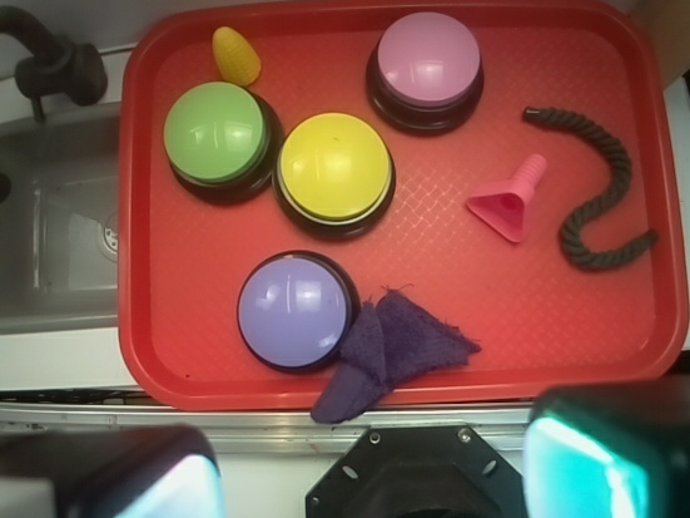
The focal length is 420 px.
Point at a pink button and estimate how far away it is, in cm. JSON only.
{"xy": [427, 65], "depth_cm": 27.5}
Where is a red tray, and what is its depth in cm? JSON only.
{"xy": [537, 335], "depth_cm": 29.5}
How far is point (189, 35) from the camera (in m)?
0.306
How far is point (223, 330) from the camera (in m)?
0.295
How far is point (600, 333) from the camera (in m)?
0.295
